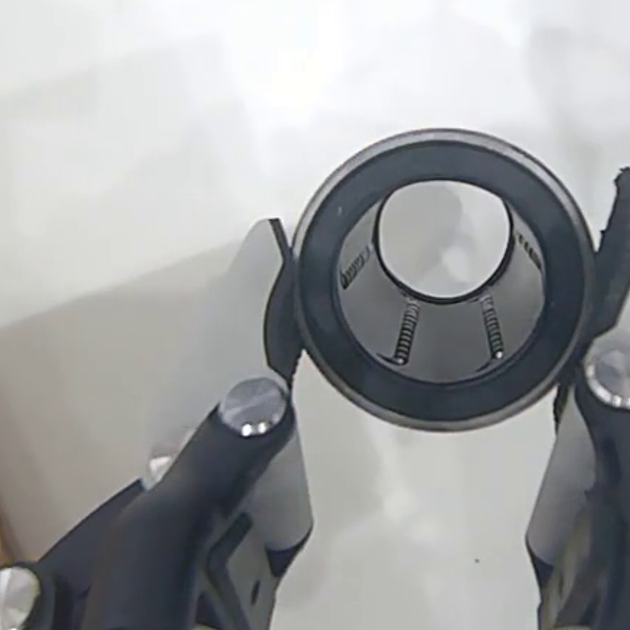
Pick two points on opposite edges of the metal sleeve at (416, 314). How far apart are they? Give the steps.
Real size: about 5.2 cm
Opposite edges: (352, 401), (534, 158)
Size in pixels = sqrt((534 - 352)^2 + (401 - 158)^2) = 304 px
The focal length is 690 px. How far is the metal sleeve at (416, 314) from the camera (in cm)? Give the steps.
Depth = focal length * real size / size in pixels = 690 * 5.2 / 304 = 11.8 cm
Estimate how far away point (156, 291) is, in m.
0.225
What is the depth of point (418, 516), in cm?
23.0
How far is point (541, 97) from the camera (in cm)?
20.9
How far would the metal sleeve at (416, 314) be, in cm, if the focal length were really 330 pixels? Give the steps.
Depth = focal length * real size / size in pixels = 330 * 5.2 / 304 = 5.6 cm
